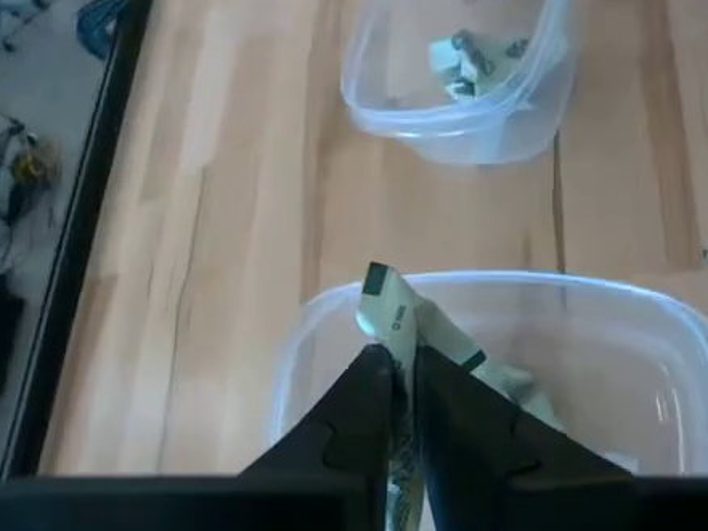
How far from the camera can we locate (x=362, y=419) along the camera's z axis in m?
0.071

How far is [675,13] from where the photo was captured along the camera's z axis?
20.2 centimetres

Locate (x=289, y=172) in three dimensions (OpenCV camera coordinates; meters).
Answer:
(-0.037, -0.054, 0.303)

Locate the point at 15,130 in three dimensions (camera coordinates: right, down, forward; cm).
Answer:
(-190.6, -75.8, 291.2)

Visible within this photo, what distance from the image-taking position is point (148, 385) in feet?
1.043

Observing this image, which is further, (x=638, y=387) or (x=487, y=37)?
(x=487, y=37)

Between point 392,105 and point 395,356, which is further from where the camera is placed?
point 392,105

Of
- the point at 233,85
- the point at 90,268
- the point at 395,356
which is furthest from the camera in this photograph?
the point at 90,268

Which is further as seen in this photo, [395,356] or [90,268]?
[90,268]

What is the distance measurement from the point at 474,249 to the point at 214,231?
0.176 metres

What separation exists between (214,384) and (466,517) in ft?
0.781

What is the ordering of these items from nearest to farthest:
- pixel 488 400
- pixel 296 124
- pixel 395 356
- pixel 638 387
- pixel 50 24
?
pixel 488 400
pixel 395 356
pixel 638 387
pixel 296 124
pixel 50 24

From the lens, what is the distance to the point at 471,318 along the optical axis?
21.0 centimetres

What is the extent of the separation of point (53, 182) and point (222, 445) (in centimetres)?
281.0

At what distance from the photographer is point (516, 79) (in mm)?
171

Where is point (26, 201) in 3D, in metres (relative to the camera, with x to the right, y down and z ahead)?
(-1.739, -0.341, 2.743)

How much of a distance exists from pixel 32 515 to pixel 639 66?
0.235m

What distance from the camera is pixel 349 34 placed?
311 mm

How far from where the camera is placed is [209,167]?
351 millimetres

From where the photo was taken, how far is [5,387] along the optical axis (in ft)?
7.436

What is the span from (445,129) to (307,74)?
0.167m

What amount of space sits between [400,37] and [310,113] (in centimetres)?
6.6

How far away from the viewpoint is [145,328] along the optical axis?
0.338m
